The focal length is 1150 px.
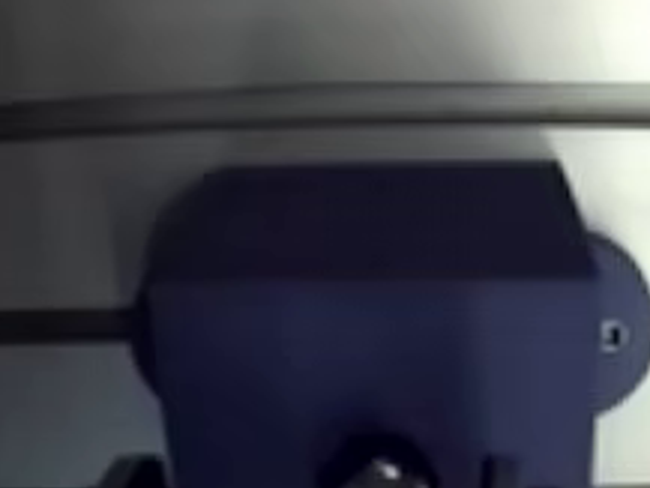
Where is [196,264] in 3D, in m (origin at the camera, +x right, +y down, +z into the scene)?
(-0.022, 0.003, 0.196)

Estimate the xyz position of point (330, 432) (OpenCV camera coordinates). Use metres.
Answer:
(0.001, 0.032, 0.193)

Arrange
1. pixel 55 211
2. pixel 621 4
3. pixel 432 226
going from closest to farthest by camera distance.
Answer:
pixel 432 226 < pixel 621 4 < pixel 55 211

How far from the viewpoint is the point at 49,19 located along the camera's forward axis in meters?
0.246

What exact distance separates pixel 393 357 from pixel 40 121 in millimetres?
116

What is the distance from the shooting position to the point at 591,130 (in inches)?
9.58

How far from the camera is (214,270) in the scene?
0.629 feet

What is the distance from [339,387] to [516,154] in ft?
0.266

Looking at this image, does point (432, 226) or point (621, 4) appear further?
point (621, 4)

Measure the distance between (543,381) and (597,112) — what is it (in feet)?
0.277

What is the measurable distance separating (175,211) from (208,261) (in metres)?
0.065

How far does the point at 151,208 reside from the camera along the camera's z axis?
0.259m

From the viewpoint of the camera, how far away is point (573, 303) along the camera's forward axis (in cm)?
18.1

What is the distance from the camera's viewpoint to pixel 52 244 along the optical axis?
26.4 cm

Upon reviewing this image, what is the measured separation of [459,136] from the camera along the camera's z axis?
0.247m

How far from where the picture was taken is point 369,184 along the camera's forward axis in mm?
234

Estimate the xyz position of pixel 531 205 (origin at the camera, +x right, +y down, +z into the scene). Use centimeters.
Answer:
(3.9, -0.8, 21.6)

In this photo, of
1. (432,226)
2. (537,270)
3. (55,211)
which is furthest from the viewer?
(55,211)

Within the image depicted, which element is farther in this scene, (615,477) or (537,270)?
(615,477)

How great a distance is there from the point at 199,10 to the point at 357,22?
0.034 meters

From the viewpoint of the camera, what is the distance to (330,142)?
0.250m

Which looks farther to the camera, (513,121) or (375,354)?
(513,121)
